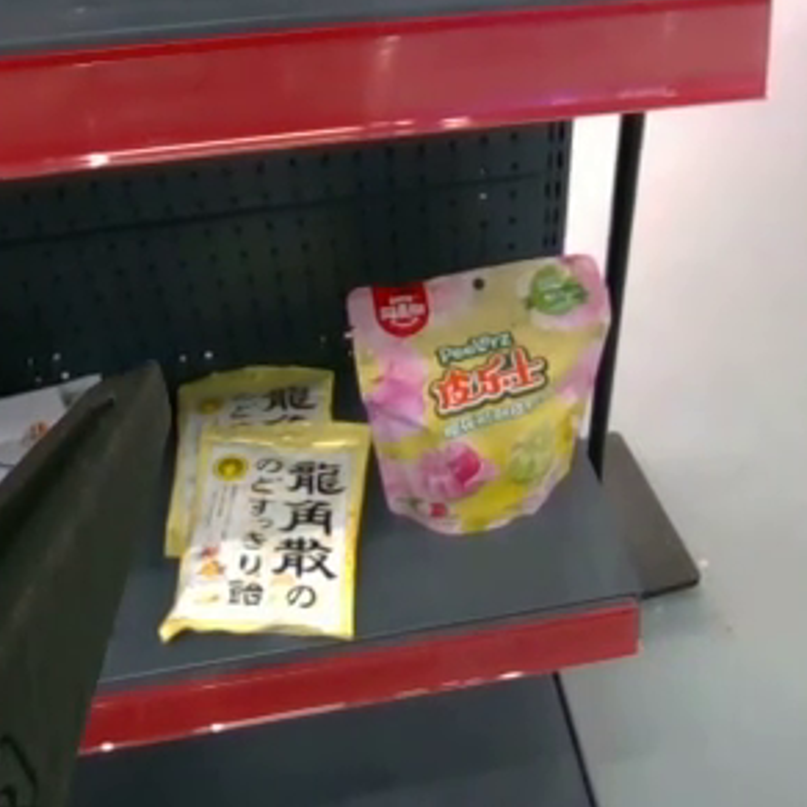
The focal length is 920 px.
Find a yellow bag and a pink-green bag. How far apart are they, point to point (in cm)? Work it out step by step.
Yellow bag: at (263, 526), depth ≈ 67.3 cm
Pink-green bag: at (482, 382), depth ≈ 62.0 cm
Offset in the image plane ≈ 18.9 cm
Depth offset = 67.3 - 62.0 = 5.3 cm
Straight-line distance = sqrt(offset in the image plane^2 + depth offset^2) = sqrt(18.9^2 + 5.3^2) = 19.6 cm
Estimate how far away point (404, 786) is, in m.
0.988
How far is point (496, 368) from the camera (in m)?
0.615
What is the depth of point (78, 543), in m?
0.097
